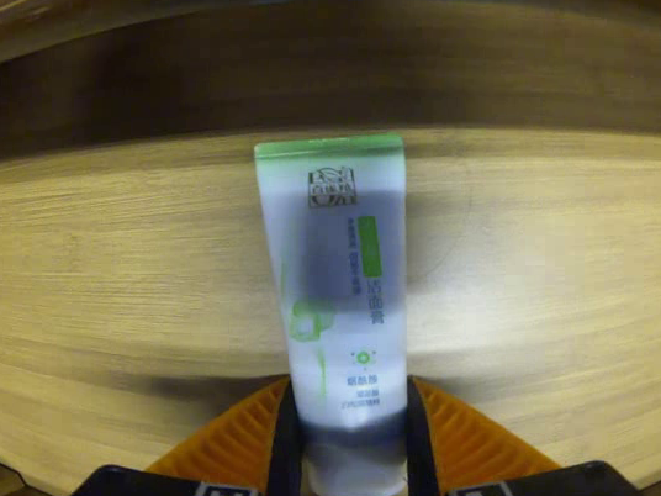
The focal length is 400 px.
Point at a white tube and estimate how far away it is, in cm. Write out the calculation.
Position in the image: (333, 362)
Edges: (283, 325), (404, 315)
Apparent span = sqrt((404 - 283)**2 + (325 - 315)**2) = 121 px
Real span ~ 3.6 cm
Depth = focal length * real span / apparent span = 400 * 3.6 / 121 = 11.9 cm
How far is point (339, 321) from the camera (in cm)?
11.4
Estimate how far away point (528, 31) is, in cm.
17.1
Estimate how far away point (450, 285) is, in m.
0.158
